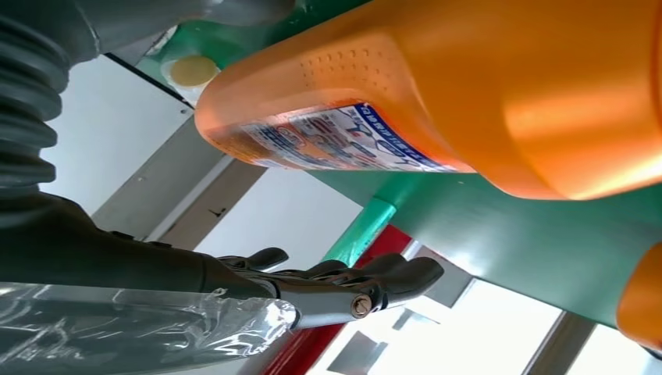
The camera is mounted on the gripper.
**Distance of the surface at (656, 76) from the lens?**
2.7 inches

**Distance of the surface at (338, 119) from the lens?**
5.3 inches

**I want to know how far the surface at (383, 132) is from the camera.**
4.9 inches

**Measure the surface at (383, 132) to the surface at (638, 96), straight line.**
2.8 inches

**Find the depth of the surface at (638, 96).**
2.8 inches

